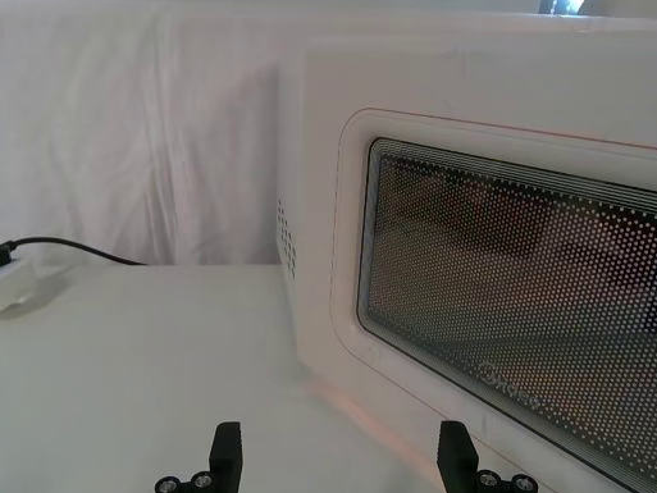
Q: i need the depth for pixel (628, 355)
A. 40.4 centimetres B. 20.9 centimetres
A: B. 20.9 centimetres
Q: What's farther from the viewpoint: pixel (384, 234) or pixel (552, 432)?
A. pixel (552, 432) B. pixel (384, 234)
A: B. pixel (384, 234)
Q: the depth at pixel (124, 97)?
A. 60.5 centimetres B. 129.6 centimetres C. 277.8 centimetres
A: A. 60.5 centimetres
